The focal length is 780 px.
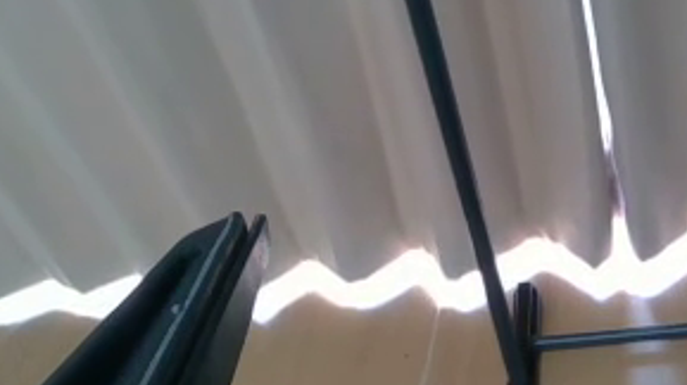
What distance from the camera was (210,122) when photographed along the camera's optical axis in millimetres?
1226

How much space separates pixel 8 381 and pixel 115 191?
39.5 cm

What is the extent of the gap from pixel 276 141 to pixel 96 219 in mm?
383

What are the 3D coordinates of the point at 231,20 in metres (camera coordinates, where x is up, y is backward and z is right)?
(0.223, -1.101, -0.139)

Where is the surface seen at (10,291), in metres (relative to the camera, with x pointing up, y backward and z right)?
(-0.191, -1.607, -0.612)

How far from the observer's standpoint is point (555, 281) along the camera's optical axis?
1.16 m

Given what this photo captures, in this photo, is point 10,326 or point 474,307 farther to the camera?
point 10,326

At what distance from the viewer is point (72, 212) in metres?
1.42

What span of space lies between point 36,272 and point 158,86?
55.5cm

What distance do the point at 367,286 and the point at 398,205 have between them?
15.3 cm

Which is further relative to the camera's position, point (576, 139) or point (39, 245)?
point (39, 245)

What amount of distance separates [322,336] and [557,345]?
0.38 metres

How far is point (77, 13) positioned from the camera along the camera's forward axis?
1142 mm

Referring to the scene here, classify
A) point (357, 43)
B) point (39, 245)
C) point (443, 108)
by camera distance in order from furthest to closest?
point (39, 245) → point (357, 43) → point (443, 108)

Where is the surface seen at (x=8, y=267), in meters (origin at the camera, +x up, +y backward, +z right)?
(-0.142, -1.564, -0.598)

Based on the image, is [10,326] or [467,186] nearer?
[467,186]

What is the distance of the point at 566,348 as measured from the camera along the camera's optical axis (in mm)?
1047

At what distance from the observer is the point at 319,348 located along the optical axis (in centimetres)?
122.9

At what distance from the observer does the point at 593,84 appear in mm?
993

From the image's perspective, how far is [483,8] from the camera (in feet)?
3.33

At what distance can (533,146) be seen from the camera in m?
1.11

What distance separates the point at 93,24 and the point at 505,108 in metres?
0.56

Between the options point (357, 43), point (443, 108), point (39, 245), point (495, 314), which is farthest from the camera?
point (39, 245)
